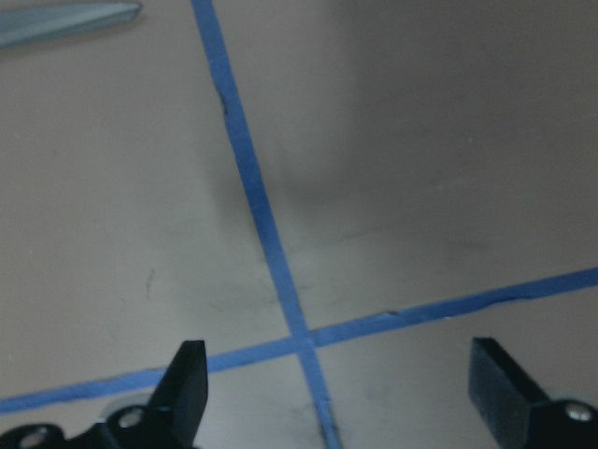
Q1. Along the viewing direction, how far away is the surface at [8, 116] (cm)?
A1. About 21.2 centimeters.

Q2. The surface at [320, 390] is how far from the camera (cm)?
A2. About 23.0 centimeters.

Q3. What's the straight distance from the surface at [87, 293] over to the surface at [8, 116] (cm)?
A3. About 9.6 centimeters.

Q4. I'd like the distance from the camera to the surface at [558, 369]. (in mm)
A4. About 221 millimeters.

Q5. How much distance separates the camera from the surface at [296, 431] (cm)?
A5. About 23.5 centimeters.

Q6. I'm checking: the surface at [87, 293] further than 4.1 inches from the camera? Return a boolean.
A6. True

